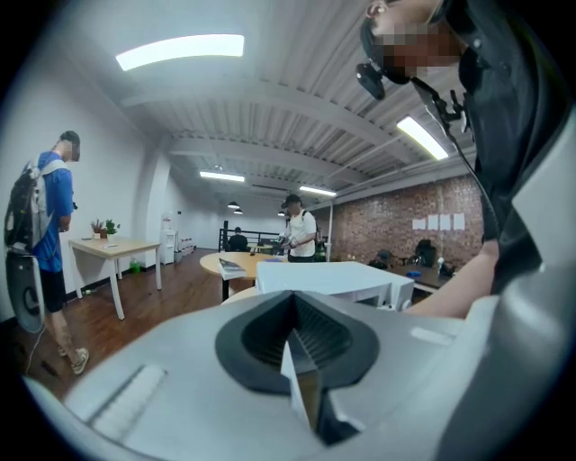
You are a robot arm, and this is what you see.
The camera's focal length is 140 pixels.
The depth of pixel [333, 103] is 1396 millimetres.
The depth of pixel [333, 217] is 5018 millimetres.
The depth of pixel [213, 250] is 4577 millimetres.
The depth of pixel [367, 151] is 2375 millimetres.
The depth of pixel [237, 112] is 1676 millimetres.
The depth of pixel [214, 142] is 2325 millimetres.
